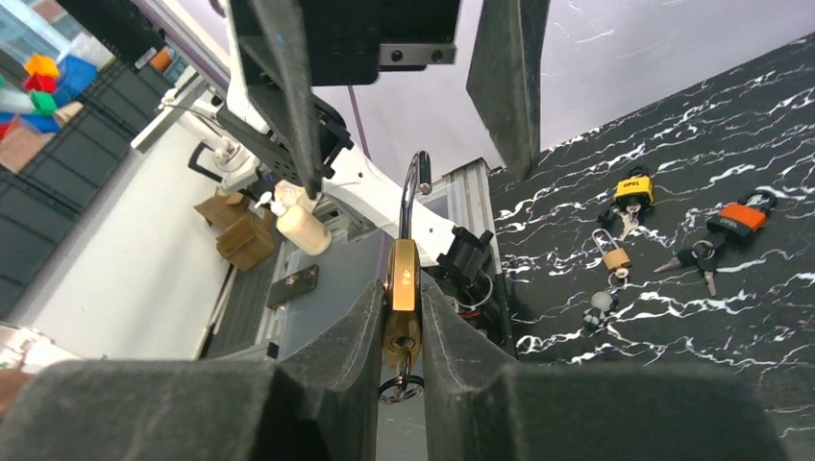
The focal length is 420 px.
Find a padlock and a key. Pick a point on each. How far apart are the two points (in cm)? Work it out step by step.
Padlock: pixel (739, 220), depth ≈ 50.7 cm
Key: pixel (683, 259), depth ≈ 53.1 cm
Offset across the image ≈ 7.3 cm
Depth offset = 53.1 − 50.7 = 2.4 cm
Straight-line distance = √(offset across the image² + depth offset²) = √(7.3² + 2.4²) = 7.7 cm
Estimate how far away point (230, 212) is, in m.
2.640
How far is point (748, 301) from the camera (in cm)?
47.2
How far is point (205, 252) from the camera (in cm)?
260.7
